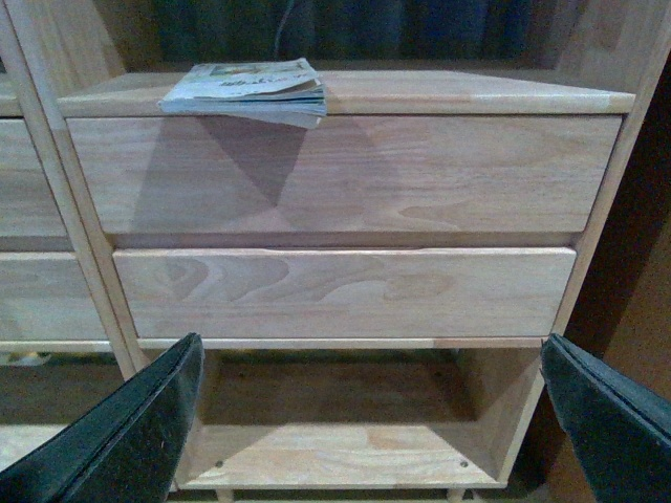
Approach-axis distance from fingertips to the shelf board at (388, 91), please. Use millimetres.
Depth-wise, along the approach, the shelf board at (388, 91) lies in front of the fingers by 353 millimetres.
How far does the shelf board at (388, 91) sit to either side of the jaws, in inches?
In the left-right direction, the shelf board at (388, 91) is displaced from the claw by 1.6 inches right.
